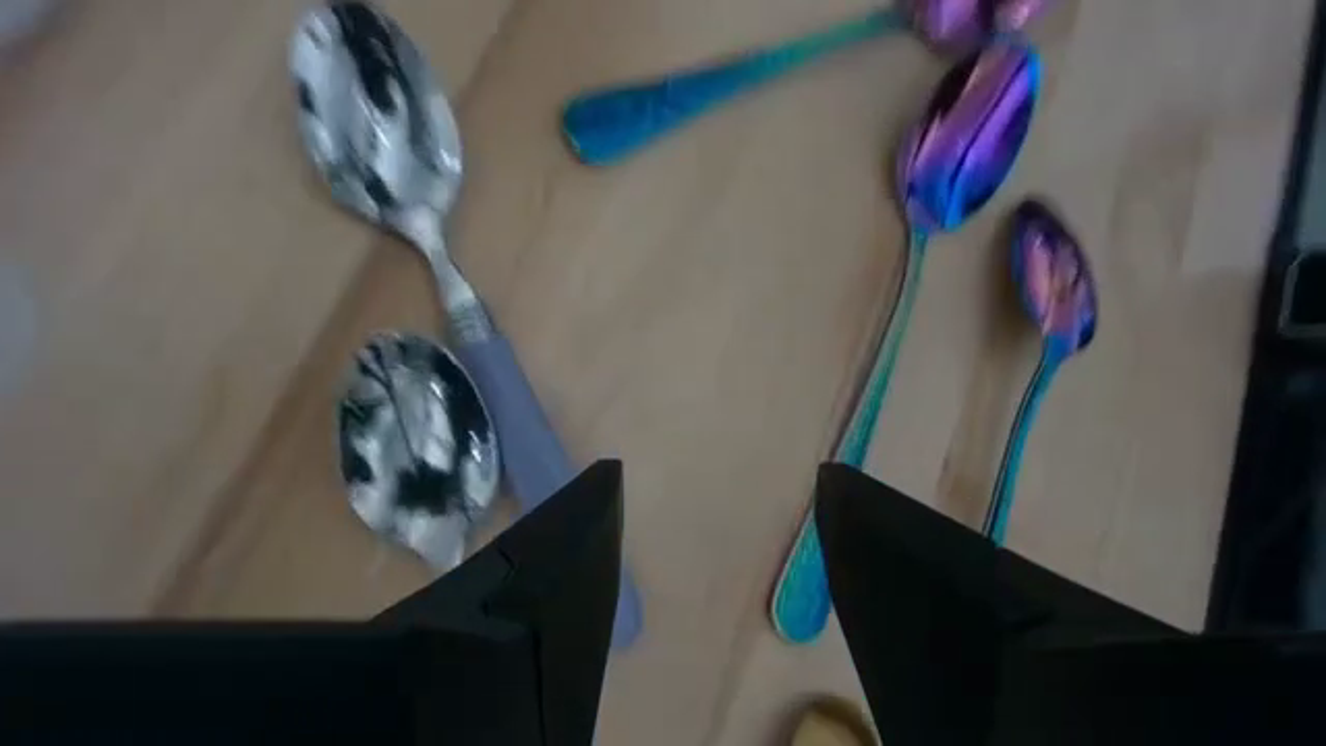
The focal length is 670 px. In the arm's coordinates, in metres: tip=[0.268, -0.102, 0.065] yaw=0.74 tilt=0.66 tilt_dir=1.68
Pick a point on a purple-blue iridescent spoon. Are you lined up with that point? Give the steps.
Purple-blue iridescent spoon: pixel (1051, 270)
Spot straight below the gripper: (587, 496)
Offset right in the image ≈ 0.161 m
Offset up in the image ≈ 0.078 m
Image right, in the arm's axes = (cos(yaw), sin(yaw)) = (cos(0.74), sin(0.74)) = (0.738, 0.674)
Image up, in the arm's axes = (-sin(yaw), cos(yaw)) = (-0.674, 0.738)
Move = offset right × image right + offset up × image up = 0.161 × (0.738, 0.674) + 0.078 × (-0.674, 0.738) = (0.066, 0.166) m
Goal = tip + move = (0.268, -0.102) + (0.066, 0.166) = (0.334, 0.064) m
Length of the move = √(0.066² + 0.166²) = 0.179 m
Lined up (within 0.02 m)? 0.179 ≥ 0.02, so no
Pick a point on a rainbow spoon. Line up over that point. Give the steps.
Rainbow spoon: pixel (960, 152)
Spot straight below the gripper: (587, 496)
Offset right in the image ≈ 0.113 m
Offset up in the image ≈ 0.108 m
Image right, in the arm's axes = (cos(yaw), sin(yaw)) = (cos(0.74), sin(0.74)) = (0.738, 0.674)
Image up, in the arm's axes = (-sin(yaw), cos(yaw)) = (-0.674, 0.738)
Move = offset right × image right + offset up × image up = 0.113 × (0.738, 0.674) + 0.108 × (-0.674, 0.738) = (0.011, 0.156) m
Goal = tip + move = (0.268, -0.102) + (0.011, 0.156) = (0.279, 0.054) m
Length of the move = √(0.011² + 0.156²) = 0.156 m
Already lined up (within 0.02 m)? 0.156 ≥ 0.02, so no
